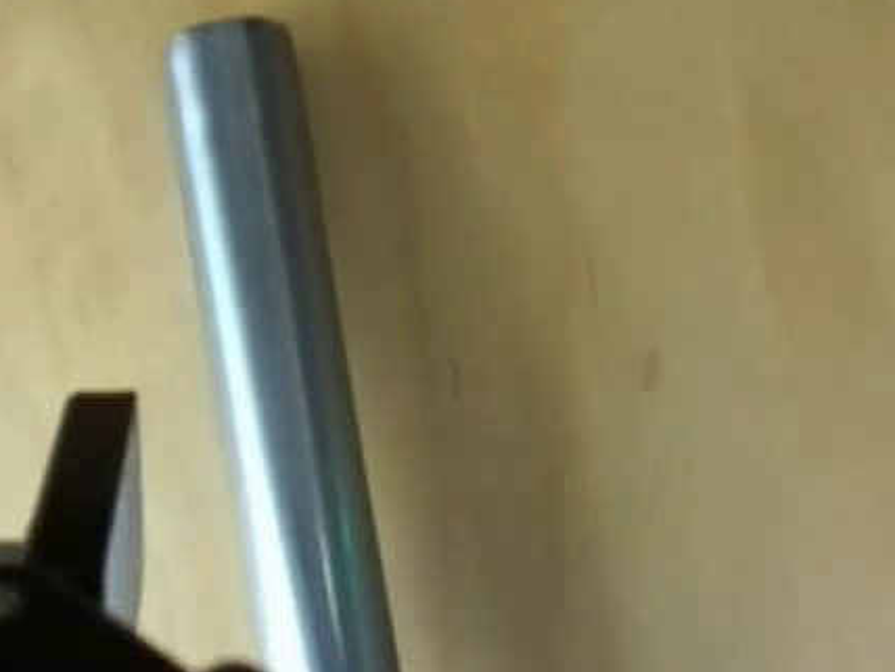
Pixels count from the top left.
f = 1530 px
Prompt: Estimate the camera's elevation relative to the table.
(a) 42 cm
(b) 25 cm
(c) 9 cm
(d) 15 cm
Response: (b) 25 cm

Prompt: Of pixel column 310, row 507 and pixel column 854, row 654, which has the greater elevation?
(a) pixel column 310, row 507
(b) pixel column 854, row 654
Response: (a) pixel column 310, row 507

